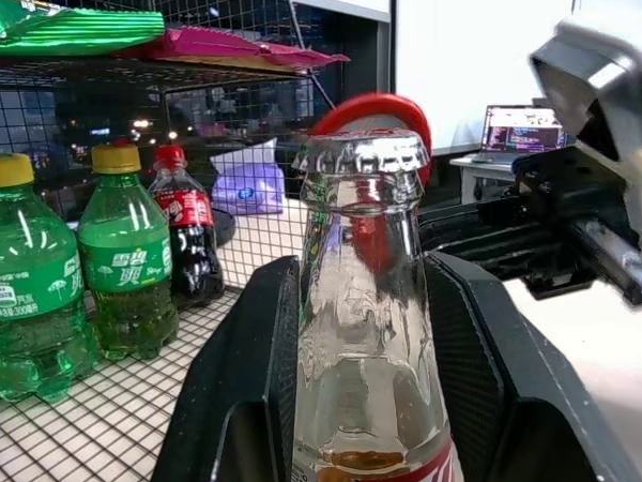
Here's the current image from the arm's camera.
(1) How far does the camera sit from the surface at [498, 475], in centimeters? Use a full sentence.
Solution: The depth of the surface at [498, 475] is 6.3 centimeters.
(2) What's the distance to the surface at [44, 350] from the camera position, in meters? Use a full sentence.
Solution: The surface at [44, 350] is at a depth of 0.279 meters.
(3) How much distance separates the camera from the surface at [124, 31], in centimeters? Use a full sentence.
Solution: The estimated depth of the surface at [124, 31] from the camera is 18.5 centimeters.
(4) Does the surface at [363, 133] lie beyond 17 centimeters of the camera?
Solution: no
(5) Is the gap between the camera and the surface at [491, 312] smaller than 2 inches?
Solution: no
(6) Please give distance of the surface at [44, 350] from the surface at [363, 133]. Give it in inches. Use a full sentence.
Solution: The estimated distance from the surface at [363, 133] to the surface at [44, 350] is 11.1 inches.
